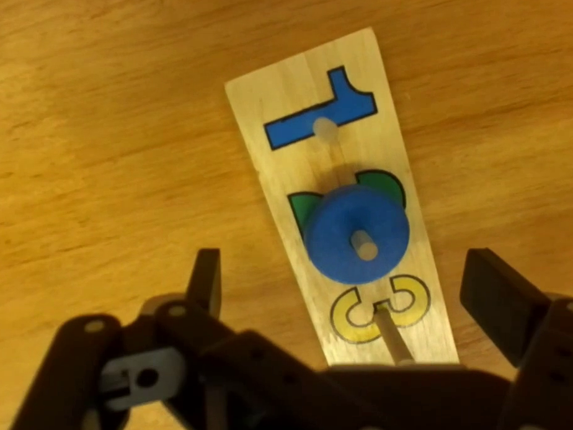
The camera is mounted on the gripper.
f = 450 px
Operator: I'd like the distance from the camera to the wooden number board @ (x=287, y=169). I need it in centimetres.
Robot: 16.3 centimeters
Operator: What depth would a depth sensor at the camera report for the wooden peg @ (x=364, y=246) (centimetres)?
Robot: 15.3 centimeters
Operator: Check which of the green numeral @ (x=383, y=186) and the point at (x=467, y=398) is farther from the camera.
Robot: the green numeral @ (x=383, y=186)
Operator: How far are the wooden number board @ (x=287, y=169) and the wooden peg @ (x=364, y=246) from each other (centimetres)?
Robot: 3.8 centimeters
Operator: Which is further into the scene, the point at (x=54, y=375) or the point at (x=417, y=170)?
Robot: the point at (x=417, y=170)
